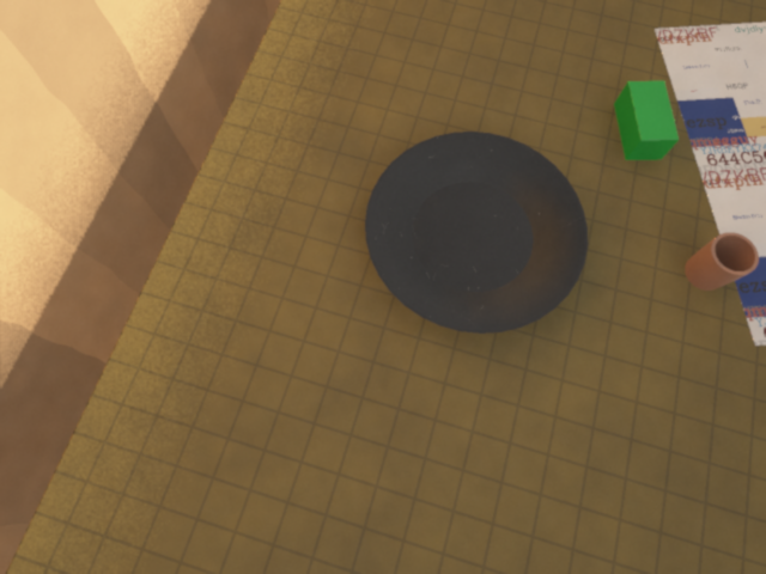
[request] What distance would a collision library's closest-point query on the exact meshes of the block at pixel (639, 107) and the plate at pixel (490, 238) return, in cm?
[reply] 6.5cm
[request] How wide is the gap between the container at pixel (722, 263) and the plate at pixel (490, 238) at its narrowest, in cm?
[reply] 8.0cm
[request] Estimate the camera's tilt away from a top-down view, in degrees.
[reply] 20°
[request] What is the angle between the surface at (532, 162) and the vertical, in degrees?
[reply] 63°
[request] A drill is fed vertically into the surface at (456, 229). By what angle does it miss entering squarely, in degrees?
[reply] 0°
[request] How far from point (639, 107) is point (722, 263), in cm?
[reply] 13.8cm
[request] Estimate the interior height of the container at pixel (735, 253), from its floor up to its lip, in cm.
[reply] 3.5cm
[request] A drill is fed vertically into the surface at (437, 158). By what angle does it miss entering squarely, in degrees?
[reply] 27°
